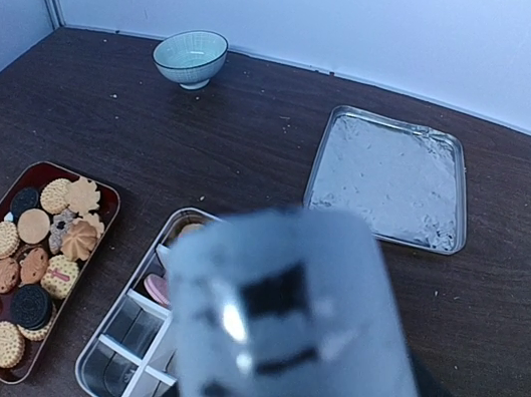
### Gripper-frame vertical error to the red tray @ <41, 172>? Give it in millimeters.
down 73 millimeters

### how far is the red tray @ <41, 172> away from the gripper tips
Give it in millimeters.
416 millimeters

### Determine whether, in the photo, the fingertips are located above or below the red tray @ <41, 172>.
below

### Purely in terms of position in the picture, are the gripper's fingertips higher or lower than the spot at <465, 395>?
higher

